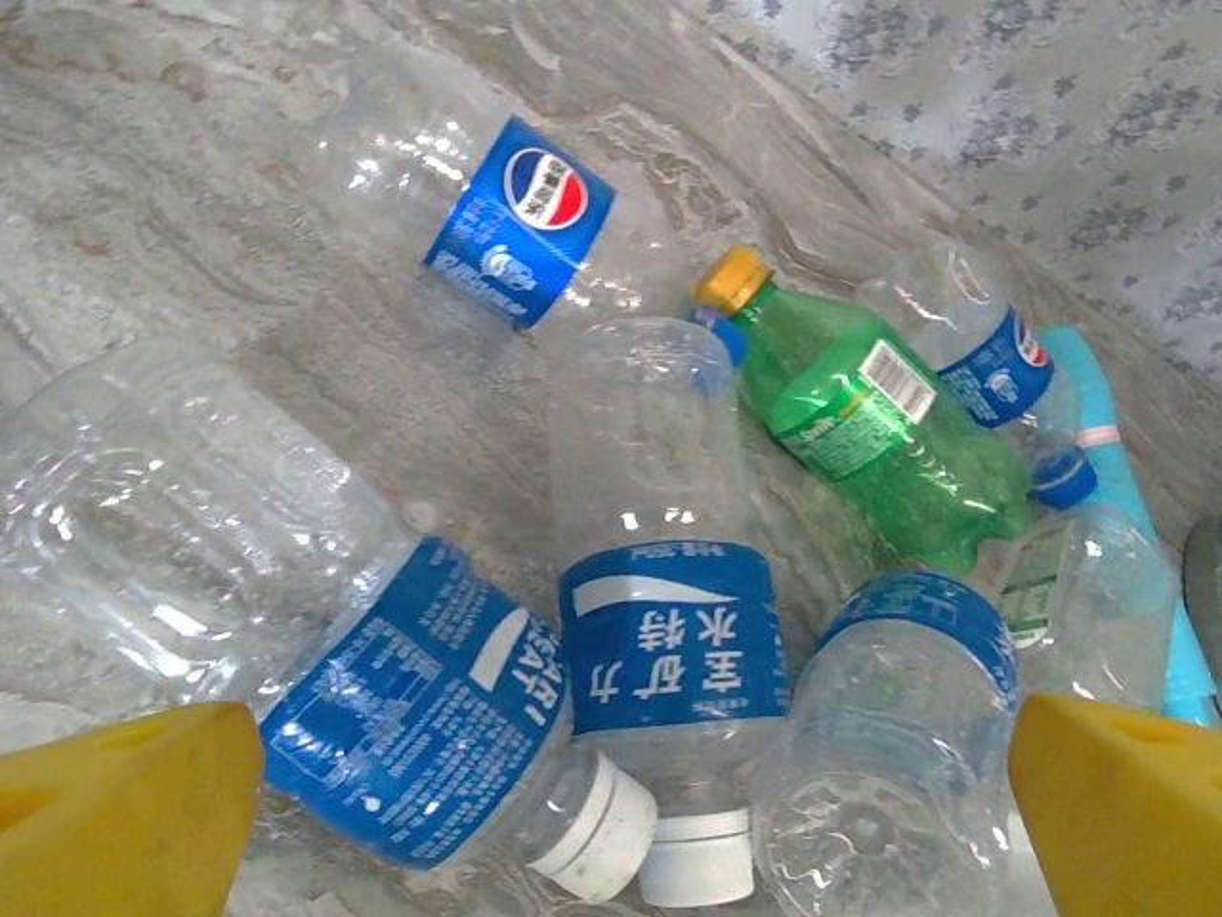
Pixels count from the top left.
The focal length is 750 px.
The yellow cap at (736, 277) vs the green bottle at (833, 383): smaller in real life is the yellow cap.
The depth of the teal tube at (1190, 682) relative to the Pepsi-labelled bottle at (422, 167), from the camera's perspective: farther.
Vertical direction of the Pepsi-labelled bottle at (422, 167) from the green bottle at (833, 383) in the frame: up
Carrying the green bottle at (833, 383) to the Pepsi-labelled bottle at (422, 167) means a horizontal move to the left in the frame.
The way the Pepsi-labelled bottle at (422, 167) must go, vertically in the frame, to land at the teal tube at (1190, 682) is down.
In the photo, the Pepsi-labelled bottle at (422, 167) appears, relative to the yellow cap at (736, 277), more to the left.
